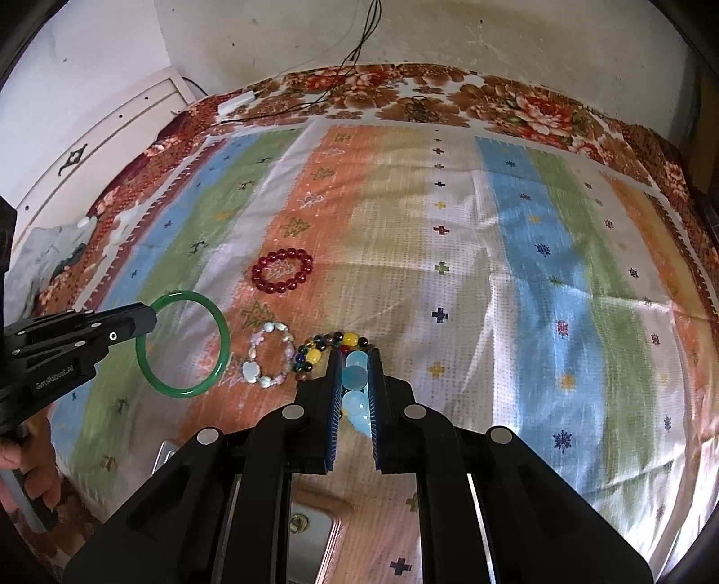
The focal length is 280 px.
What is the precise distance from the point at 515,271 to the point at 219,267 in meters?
0.362

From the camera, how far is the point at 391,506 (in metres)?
0.164

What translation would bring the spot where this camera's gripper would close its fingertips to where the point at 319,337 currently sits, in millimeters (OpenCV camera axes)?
(-39, 5, 132)

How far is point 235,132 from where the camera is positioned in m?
0.615

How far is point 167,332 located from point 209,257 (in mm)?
120

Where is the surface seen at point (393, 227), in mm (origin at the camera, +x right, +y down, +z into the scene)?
(43, -83, 335)

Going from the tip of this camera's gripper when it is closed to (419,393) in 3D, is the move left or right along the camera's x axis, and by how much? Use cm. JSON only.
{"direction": "right", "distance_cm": 5.1}

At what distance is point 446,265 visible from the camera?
0.957 ft

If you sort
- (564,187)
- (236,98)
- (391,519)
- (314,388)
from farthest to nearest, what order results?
(236,98) → (564,187) → (391,519) → (314,388)

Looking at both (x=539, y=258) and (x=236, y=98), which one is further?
(x=236, y=98)

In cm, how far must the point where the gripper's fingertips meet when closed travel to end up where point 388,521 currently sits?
14.0

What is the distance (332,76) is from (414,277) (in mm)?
818

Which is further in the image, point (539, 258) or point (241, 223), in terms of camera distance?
point (241, 223)

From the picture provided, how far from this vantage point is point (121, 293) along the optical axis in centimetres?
32.4

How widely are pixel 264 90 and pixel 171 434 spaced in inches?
40.15

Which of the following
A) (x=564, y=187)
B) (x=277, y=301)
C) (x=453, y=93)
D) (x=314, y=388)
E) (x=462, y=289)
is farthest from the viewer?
(x=453, y=93)

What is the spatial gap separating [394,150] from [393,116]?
0.198 metres

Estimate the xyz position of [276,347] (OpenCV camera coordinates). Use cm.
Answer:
(-8.1, 5.3, 26.1)

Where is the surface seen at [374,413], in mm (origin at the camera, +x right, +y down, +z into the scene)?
(5, 37, 81)

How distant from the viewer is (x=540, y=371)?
212 millimetres

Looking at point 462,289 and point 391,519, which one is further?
point 462,289

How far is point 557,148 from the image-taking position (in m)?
0.467

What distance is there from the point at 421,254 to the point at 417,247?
0.011 metres

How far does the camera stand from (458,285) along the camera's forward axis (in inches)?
10.85

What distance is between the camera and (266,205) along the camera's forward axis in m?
0.396

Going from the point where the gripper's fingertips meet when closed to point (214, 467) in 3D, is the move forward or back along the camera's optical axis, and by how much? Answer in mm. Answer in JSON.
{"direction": "back", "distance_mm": 75}

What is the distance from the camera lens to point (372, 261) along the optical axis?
308 millimetres
